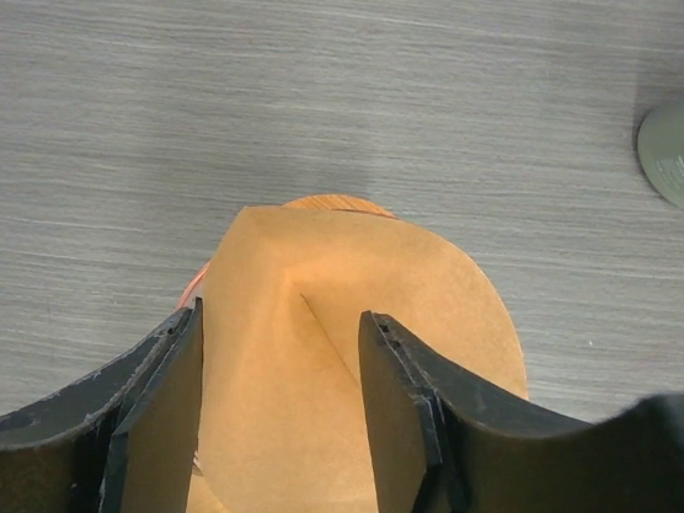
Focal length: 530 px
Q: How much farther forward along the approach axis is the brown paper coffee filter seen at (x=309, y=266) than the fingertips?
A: 19 mm or so.
